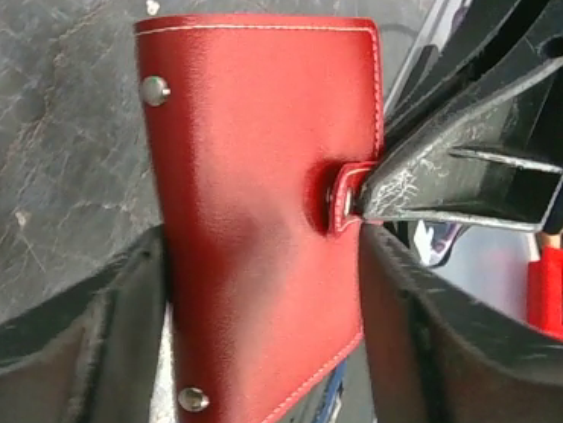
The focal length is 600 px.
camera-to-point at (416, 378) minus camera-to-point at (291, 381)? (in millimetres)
Around -82 millimeters.

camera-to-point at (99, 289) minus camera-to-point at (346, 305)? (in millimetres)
Around -78 millimeters.

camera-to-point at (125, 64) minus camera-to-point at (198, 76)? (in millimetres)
Around 82 millimeters.

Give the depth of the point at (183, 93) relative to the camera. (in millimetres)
Around 127 millimeters.

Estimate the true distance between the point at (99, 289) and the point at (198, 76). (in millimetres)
Around 51 millimeters.

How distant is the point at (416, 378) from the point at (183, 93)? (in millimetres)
Around 77 millimeters.

